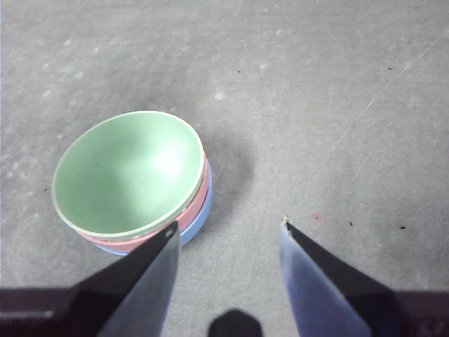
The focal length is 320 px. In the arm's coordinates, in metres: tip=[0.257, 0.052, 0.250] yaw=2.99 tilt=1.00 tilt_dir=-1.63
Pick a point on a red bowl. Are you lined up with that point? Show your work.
Red bowl: pixel (198, 202)
Where the gripper would land, going straight down: (261, 336)
Error right in the image ≈ -0.051 m
Error up in the image ≈ 0.103 m
Image right, in the arm's axes = (cos(yaw), sin(yaw)) = (cos(2.99), sin(2.99)) = (-0.989, 0.151)
Image up, in the arm's axes = (-sin(yaw), cos(yaw)) = (-0.151, -0.989)
Move = error right × image right + error up × image up = -0.051 × (-0.989, 0.151) + 0.103 × (-0.151, -0.989) = (0.035, -0.110) m
Target = tip + move = (0.257, 0.052) + (0.035, -0.110) = (0.292, -0.058) m
Length of the move = √(0.035² + (-0.110)²) = 0.115 m
Lined up (within 0.02 m)? 0.115 ≥ 0.02, so no
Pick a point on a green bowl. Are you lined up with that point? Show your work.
Green bowl: pixel (130, 172)
Where the gripper would land, going straight down: (261, 336)
Error right in the image ≈ -0.150 m
Error up in the image ≈ 0.175 m
Image right, in the arm's axes = (cos(yaw), sin(yaw)) = (cos(2.99), sin(2.99)) = (-0.989, 0.151)
Image up, in the arm's axes = (-sin(yaw), cos(yaw)) = (-0.151, -0.989)
Move = error right × image right + error up × image up = -0.150 × (-0.989, 0.151) + 0.175 × (-0.151, -0.989) = (0.122, -0.196) m
Target = tip + move = (0.257, 0.052) + (0.122, -0.196) = (0.379, -0.144) m
Length of the move = √(0.122² + (-0.196)²) = 0.231 m
Lined up (within 0.02 m)? 0.231 ≥ 0.02, so no
